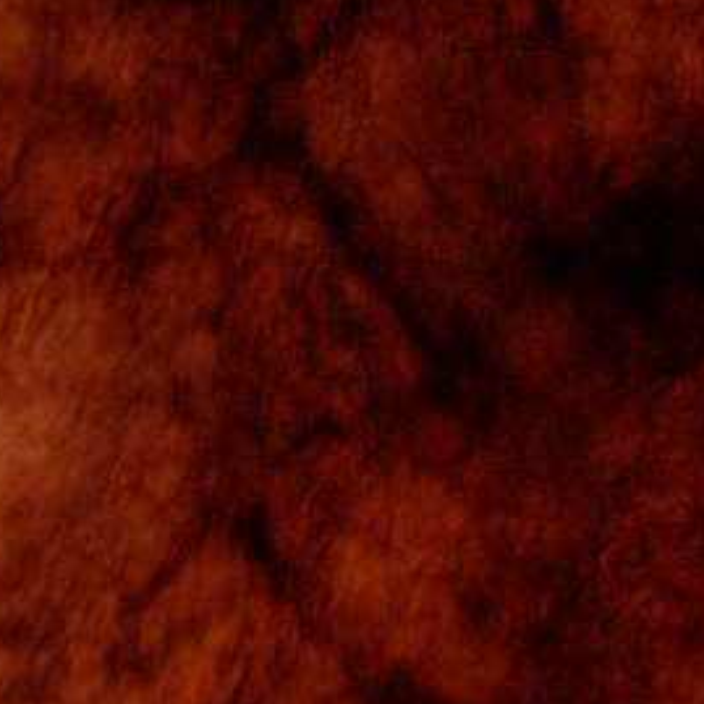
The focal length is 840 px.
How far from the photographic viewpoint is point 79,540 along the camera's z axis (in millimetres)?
2804

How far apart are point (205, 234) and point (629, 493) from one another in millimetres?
1559

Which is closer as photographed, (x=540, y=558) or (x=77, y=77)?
(x=540, y=558)

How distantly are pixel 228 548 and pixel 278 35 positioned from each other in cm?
151

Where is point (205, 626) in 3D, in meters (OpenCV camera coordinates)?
(-0.42, 0.80, 2.36)

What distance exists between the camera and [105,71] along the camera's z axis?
2973 mm

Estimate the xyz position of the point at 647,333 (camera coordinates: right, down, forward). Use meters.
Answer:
(0.69, -0.03, 1.94)

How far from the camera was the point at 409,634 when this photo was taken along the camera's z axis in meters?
2.07

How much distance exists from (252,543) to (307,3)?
1.55 metres

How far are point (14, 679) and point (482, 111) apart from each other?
226cm

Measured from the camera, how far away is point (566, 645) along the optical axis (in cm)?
188

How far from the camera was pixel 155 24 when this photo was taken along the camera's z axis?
2885 millimetres

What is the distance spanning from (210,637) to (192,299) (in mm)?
1071

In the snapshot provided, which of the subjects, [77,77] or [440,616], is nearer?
[440,616]

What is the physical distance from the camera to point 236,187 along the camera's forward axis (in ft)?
8.74

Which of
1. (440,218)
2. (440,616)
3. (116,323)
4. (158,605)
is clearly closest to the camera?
(440,616)

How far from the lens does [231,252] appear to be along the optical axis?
2652mm

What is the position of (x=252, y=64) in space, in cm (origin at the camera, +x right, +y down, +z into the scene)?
(-29, -85, 265)

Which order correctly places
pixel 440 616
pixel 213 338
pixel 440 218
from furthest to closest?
pixel 213 338, pixel 440 218, pixel 440 616

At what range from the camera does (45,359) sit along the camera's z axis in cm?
296

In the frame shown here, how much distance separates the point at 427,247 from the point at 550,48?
0.55 metres

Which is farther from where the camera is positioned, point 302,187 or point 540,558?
point 302,187

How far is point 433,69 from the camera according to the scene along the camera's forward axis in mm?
2199
